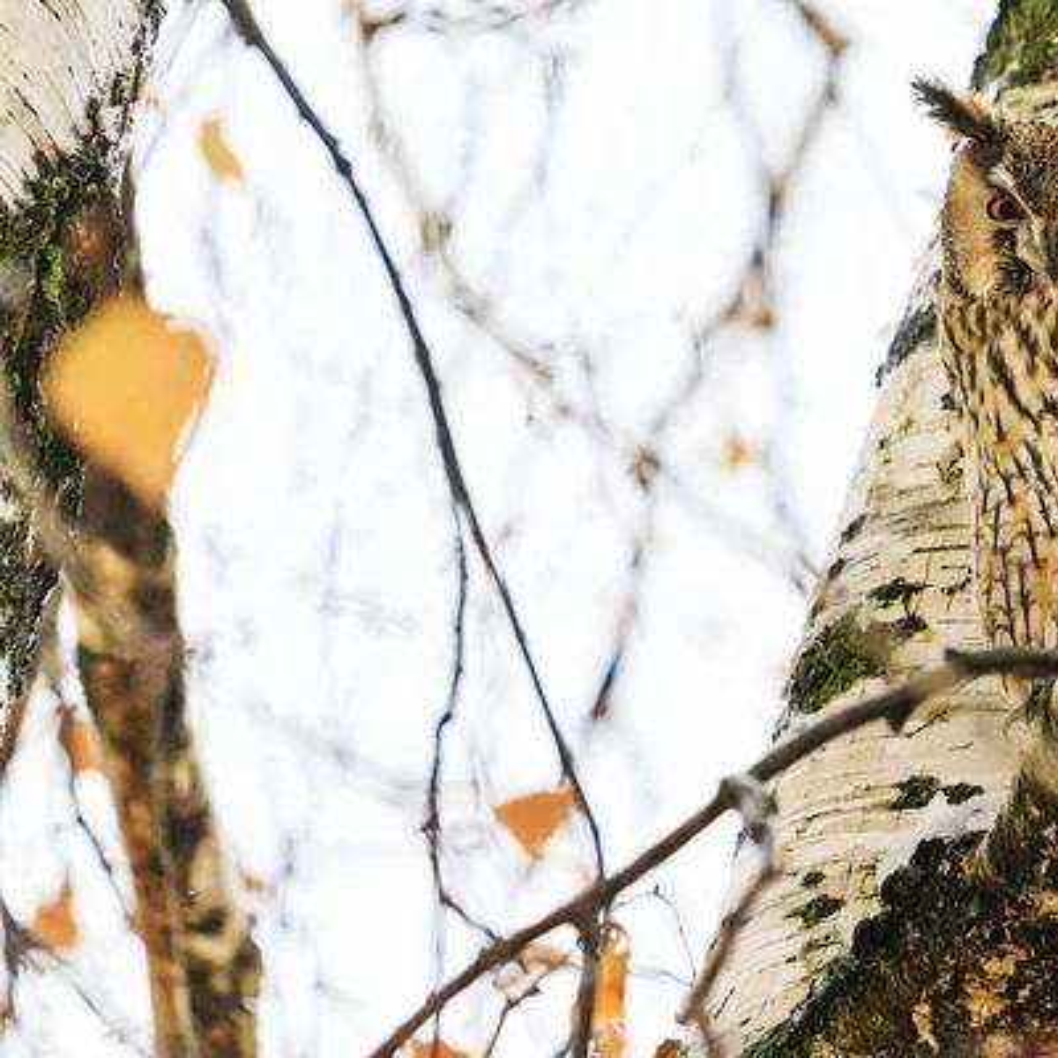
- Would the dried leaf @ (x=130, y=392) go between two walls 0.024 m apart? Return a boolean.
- false
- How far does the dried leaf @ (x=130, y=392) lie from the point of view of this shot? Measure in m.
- 0.809 m
